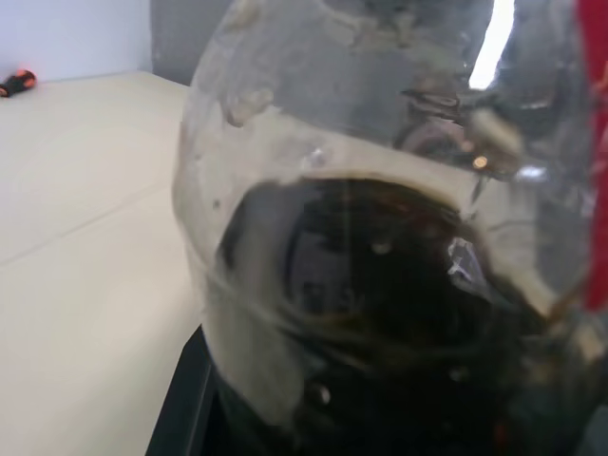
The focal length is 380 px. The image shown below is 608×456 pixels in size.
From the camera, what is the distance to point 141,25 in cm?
80.6

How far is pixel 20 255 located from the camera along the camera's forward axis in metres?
0.296

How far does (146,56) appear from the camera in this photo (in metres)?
0.849

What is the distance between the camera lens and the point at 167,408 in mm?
65

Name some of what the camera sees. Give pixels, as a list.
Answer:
- drink (381, 313)

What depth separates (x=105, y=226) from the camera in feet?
1.124

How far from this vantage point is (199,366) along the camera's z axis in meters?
0.072

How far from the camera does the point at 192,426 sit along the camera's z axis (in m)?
0.059
